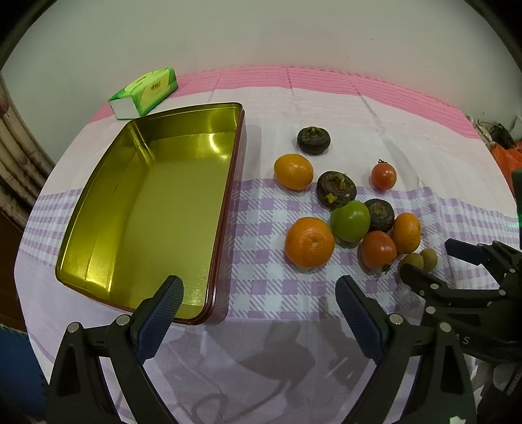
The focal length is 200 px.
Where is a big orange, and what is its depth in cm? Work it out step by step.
Position in the image: (309, 243)
Edges: (304, 267), (315, 217)
Span in the image = sqrt((315 - 304)**2 + (267 - 217)**2) = 51 px
Real span ~ 4.0 cm
Depth = focal length * real span / span in the image = 200 * 4.0 / 51 = 15.7 cm
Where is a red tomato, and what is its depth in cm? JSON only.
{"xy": [383, 173], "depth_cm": 18.6}
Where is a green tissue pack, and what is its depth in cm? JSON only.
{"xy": [136, 99], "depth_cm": 28.0}
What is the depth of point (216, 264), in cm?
12.0
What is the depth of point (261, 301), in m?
0.154
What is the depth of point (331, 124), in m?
0.265
